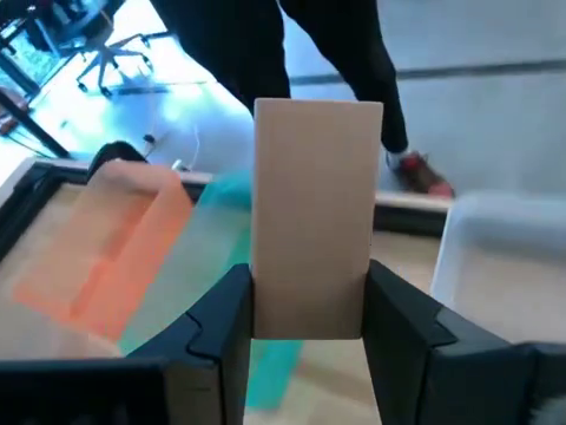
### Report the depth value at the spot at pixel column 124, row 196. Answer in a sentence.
The spot at pixel column 124, row 196 is at a depth of 50.1 centimeters.

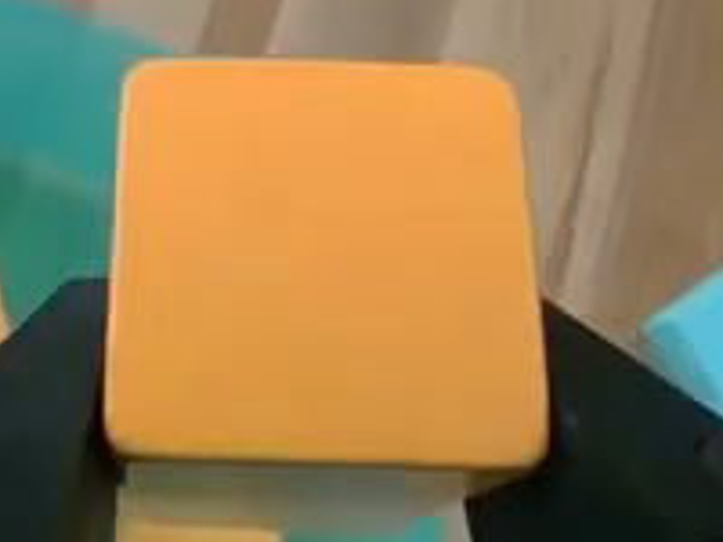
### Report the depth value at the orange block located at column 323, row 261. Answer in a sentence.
The orange block located at column 323, row 261 is at a depth of 8.5 centimeters.

